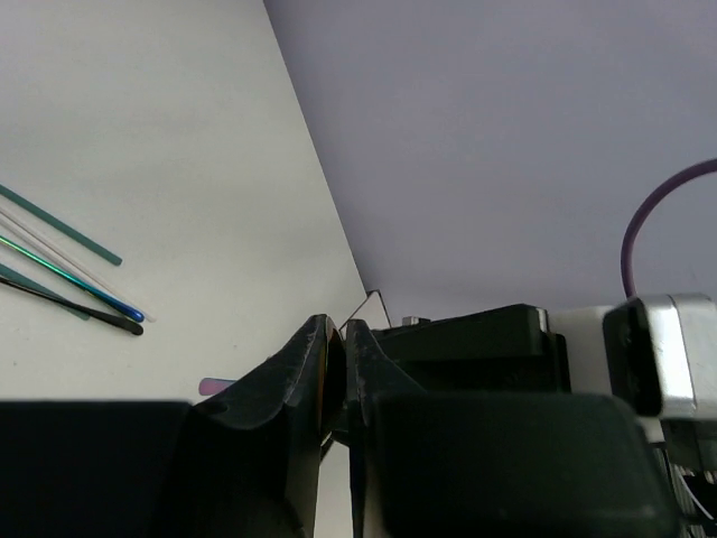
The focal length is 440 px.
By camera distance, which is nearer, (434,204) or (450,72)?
(450,72)

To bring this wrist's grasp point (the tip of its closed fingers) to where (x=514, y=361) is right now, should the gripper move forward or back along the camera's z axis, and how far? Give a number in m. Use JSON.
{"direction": "forward", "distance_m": 0.033}

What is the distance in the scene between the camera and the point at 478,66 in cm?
70.7

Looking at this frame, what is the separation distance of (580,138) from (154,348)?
26.63 inches

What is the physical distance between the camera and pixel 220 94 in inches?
23.33

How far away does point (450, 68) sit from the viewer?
0.72m

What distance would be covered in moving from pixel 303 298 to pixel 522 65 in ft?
1.65

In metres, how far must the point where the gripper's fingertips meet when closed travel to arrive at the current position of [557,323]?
0.10

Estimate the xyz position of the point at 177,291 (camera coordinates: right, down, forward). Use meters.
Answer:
(-0.188, 0.017, 0.465)

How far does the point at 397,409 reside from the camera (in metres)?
0.04

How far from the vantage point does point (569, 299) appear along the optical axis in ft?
2.57

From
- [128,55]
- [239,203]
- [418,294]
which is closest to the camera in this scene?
[128,55]

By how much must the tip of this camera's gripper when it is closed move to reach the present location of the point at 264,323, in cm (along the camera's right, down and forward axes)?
(-11.3, 4.6, 43.2)

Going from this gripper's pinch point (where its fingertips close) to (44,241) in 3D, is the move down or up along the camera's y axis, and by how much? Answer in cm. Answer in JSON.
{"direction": "up", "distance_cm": 4.5}

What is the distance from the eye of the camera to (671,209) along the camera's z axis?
2.003 feet

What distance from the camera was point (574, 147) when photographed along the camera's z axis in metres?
0.69

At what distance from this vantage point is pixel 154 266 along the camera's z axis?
44.6 centimetres

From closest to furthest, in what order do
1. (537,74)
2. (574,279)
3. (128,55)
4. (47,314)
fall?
(47,314) < (128,55) < (537,74) < (574,279)

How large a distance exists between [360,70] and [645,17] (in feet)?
1.41

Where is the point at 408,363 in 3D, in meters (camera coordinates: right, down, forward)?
(0.025, 0.041, 0.202)

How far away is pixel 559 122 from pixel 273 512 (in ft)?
2.50

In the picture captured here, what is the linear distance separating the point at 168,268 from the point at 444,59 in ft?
1.82

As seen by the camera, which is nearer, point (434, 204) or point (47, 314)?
point (47, 314)

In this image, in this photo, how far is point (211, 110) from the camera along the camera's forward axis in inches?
22.45

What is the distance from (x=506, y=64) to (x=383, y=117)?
219 mm

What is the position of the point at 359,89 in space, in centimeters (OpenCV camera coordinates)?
(0.9, -33.6, 78.6)
